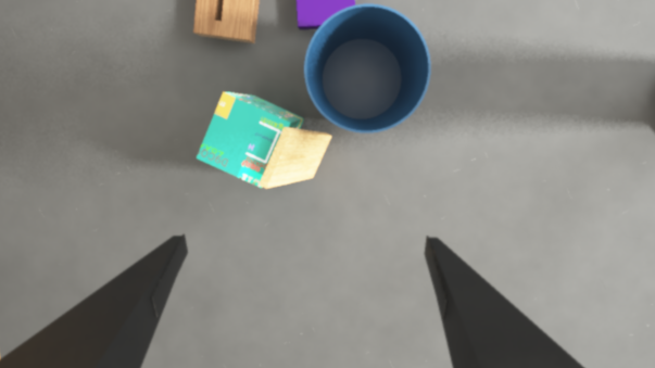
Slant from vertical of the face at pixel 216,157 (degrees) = 90
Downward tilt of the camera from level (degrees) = 80
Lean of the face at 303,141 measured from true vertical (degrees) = 13
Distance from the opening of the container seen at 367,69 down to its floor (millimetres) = 108
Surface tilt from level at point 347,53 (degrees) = 0
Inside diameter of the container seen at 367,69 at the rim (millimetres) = 83
